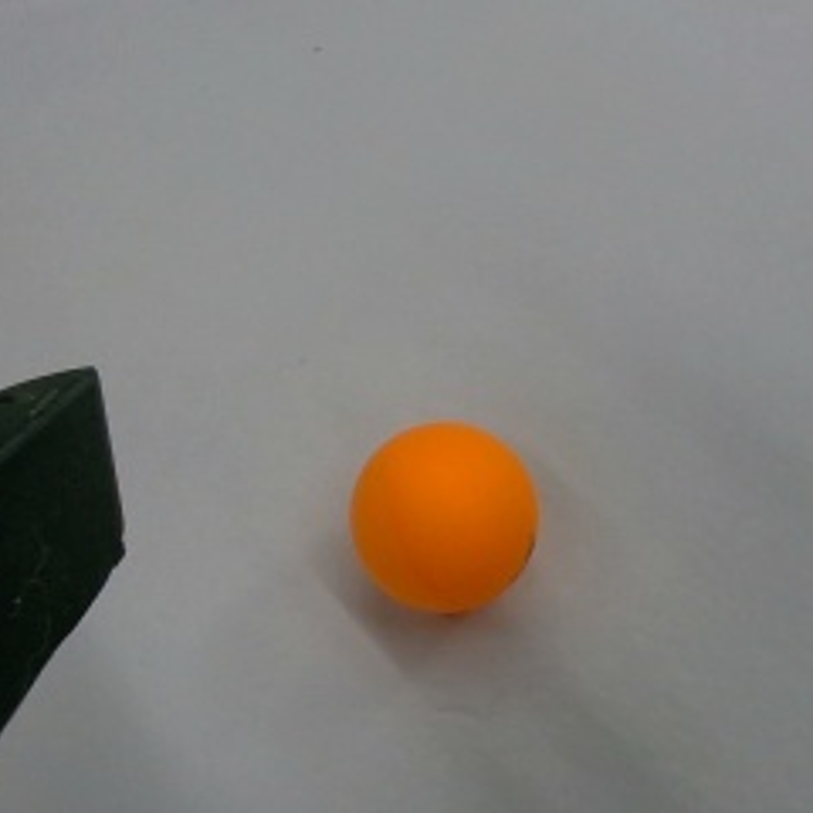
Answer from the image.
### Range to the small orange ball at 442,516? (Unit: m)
Roughly 0.144 m

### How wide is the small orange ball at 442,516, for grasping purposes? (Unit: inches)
Roughly 1.5 in

